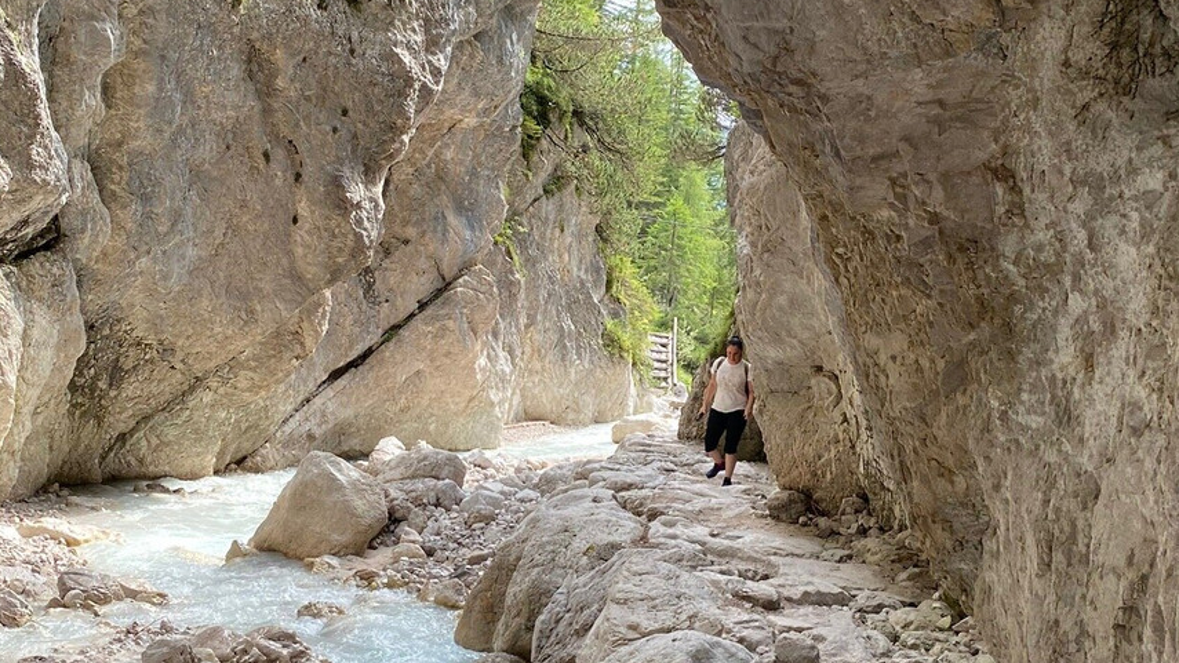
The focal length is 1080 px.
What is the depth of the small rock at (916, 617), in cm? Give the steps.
Endpoints: (888, 617), (951, 614)
Physical span ≈ 31.3 cm
Span in pixels = √((951 − 888)² + (617 − 614)²) = 63 px
Distance = focal length × physical span / span in pixels = 1080 × 31.3 / 63 = 536.6 cm
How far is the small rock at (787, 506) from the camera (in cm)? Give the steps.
Endpoints: (765, 506), (809, 506)
Physical span ≈ 32.6 cm
Span in pixels = 809 − 765 = 44 px
Distance = focal length × physical span / span in pixels = 1080 × 32.6 / 44 = 800.2 cm
